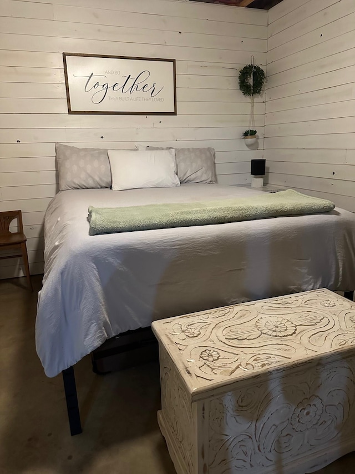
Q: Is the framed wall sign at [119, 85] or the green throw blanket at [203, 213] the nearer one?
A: The green throw blanket
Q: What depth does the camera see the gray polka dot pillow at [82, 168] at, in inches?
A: 127.1 in
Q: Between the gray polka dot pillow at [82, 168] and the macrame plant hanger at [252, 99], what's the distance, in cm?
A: 162.5 cm
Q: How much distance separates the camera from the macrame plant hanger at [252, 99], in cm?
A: 388.7 cm
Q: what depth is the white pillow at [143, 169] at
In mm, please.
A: 3205 mm
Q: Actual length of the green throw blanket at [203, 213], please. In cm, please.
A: 118.5 cm
